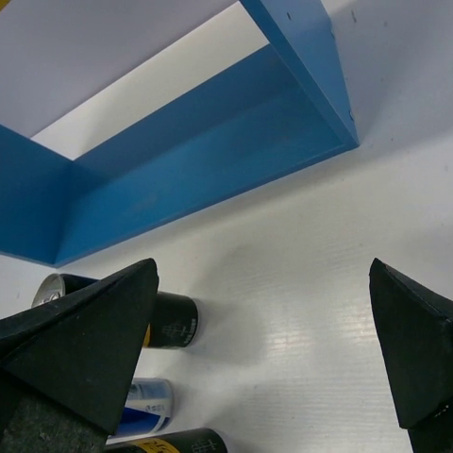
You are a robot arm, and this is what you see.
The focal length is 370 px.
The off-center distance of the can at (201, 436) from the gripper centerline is 0.058 meters to the left.
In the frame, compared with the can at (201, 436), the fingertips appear higher.
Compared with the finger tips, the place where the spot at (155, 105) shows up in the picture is higher.
